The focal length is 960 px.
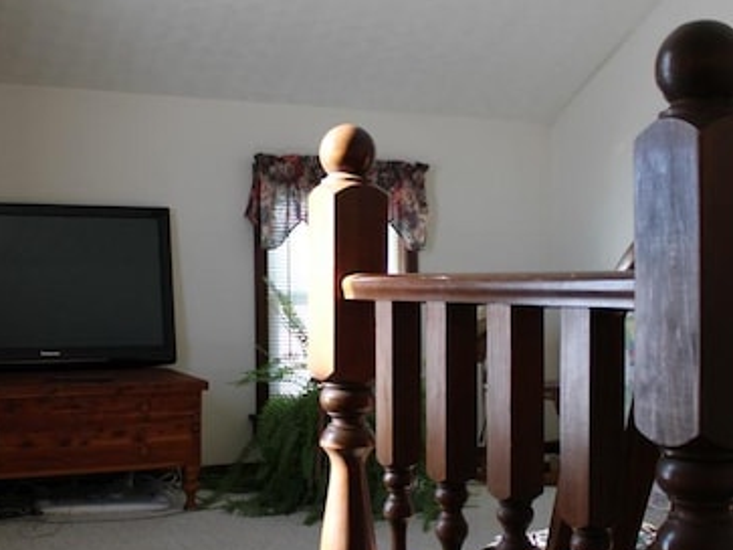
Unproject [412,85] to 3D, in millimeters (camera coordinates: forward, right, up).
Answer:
(5372, 255, 1049)

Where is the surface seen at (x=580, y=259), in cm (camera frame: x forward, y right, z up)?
(572, 126, 9)

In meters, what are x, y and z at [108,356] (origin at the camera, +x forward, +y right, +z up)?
(4.65, -1.28, -0.40)

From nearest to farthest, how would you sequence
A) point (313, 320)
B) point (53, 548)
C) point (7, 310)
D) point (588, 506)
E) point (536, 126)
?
point (588, 506) → point (313, 320) → point (53, 548) → point (7, 310) → point (536, 126)

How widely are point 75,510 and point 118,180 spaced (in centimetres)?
171

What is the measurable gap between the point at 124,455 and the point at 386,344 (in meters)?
3.33

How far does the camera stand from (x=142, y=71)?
486 cm

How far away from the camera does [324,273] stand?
123 centimetres

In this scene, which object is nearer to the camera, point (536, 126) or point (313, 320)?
point (313, 320)

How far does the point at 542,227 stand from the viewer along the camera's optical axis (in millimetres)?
5980

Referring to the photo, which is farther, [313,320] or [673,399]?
[313,320]

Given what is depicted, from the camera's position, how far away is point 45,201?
4.76 m

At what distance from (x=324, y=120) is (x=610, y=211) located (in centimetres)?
168

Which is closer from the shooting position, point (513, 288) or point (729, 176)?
point (729, 176)

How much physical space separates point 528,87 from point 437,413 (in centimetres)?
479

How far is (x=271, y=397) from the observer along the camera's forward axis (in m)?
4.90

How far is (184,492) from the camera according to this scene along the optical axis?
4468mm

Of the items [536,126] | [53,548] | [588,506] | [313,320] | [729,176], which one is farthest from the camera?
[536,126]

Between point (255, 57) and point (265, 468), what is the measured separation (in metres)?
2.08

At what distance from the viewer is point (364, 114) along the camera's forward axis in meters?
5.50

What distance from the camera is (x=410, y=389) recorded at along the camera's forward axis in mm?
1149

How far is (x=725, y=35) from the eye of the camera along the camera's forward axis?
661 mm

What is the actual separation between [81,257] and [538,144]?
9.44 ft
